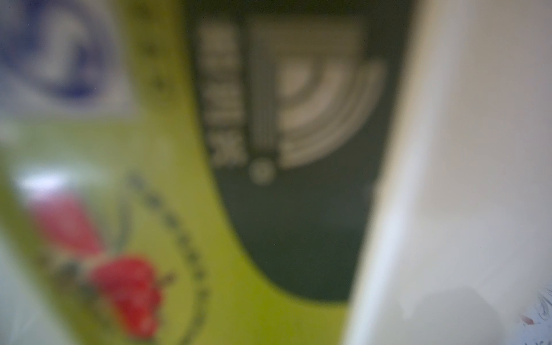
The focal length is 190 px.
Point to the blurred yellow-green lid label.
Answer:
(268, 209)

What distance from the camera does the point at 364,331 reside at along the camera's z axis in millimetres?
67

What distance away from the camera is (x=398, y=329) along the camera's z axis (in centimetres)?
7.3

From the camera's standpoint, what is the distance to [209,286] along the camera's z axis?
0.06 metres

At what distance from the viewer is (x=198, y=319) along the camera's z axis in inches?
2.41

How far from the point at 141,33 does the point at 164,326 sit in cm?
7.5

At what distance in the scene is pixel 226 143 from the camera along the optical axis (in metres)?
0.05

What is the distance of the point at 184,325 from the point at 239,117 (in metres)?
0.06

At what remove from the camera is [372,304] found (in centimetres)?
6.7

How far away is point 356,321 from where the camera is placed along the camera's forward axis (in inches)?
2.72

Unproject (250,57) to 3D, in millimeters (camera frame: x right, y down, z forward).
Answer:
(-5, -22, 42)

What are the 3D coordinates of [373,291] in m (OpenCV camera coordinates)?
(0.034, 0.039, 0.065)

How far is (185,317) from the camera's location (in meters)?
0.06

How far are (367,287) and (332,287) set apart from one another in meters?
0.01
